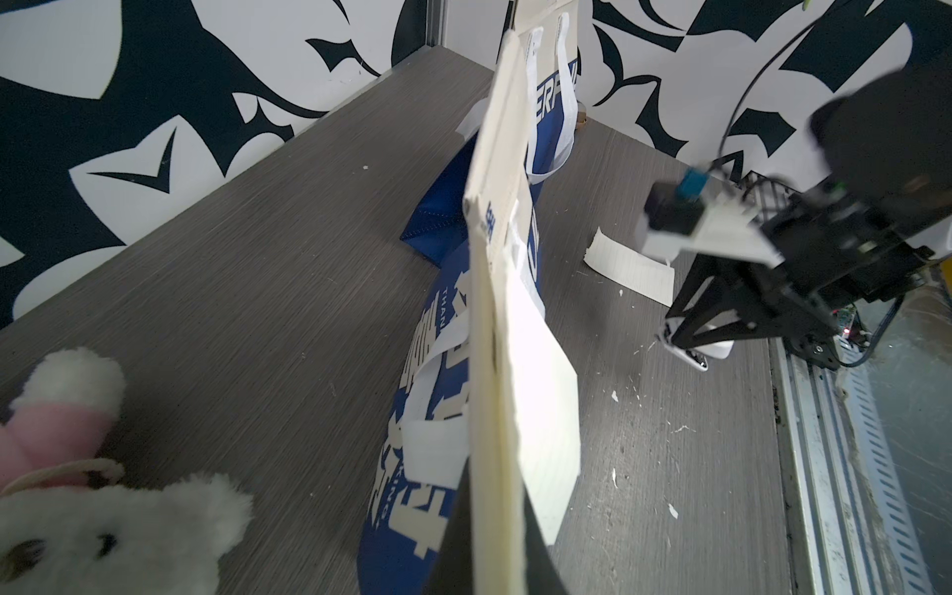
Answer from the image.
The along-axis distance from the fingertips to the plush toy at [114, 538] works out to 1.5 in.
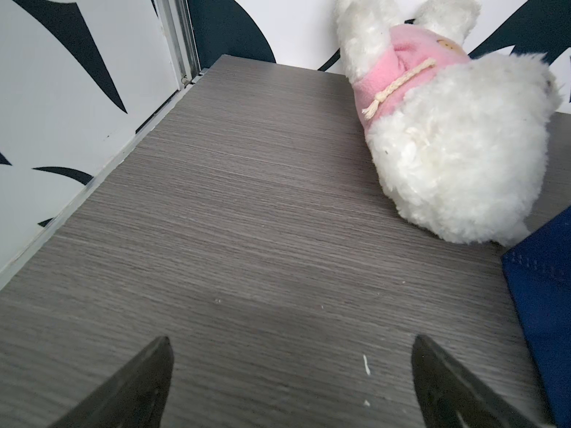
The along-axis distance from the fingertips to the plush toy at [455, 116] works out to 3.7 in.
